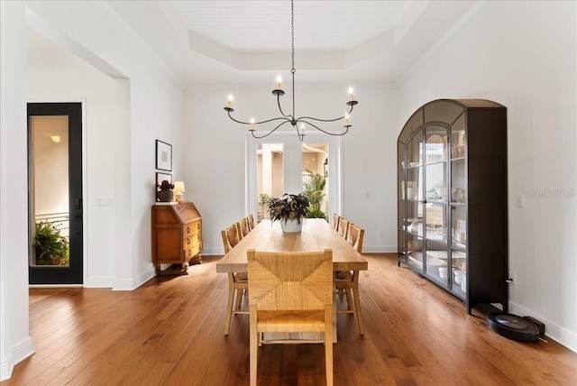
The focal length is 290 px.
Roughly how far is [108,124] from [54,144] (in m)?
0.71

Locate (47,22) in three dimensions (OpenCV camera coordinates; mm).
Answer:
(-1948, -1380, 2314)

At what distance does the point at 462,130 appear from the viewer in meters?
2.75

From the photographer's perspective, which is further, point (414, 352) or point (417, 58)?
point (417, 58)

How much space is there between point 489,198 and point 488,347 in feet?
4.24

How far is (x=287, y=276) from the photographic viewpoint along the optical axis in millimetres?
1505

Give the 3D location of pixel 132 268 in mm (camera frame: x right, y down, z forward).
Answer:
(-1870, 905, 3445)

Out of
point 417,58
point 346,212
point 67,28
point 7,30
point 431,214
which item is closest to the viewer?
point 7,30

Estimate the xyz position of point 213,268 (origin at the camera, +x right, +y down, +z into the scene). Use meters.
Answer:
(-1.13, 1.13, 4.30)

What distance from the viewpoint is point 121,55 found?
326 cm

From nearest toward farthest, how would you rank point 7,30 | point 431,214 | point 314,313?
1. point 314,313
2. point 7,30
3. point 431,214

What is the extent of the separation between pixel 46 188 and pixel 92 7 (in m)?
2.17

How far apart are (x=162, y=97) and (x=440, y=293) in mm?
4552

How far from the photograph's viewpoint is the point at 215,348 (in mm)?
2111

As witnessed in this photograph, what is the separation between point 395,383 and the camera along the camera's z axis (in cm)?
170

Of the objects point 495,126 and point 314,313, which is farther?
point 495,126

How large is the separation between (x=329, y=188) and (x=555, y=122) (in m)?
3.47

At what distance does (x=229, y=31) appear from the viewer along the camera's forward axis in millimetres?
3953

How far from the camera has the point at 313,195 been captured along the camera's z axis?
5.37 m

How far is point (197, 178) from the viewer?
5.21 meters

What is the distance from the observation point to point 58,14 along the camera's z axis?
2.40m

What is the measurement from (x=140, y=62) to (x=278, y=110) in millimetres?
2303

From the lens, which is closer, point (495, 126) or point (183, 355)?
point (183, 355)
